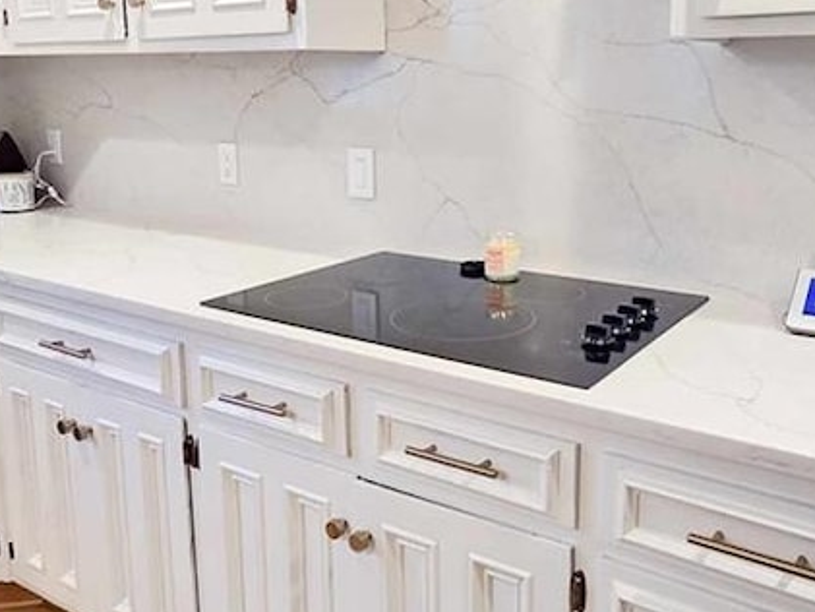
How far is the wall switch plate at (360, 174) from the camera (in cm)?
212.5
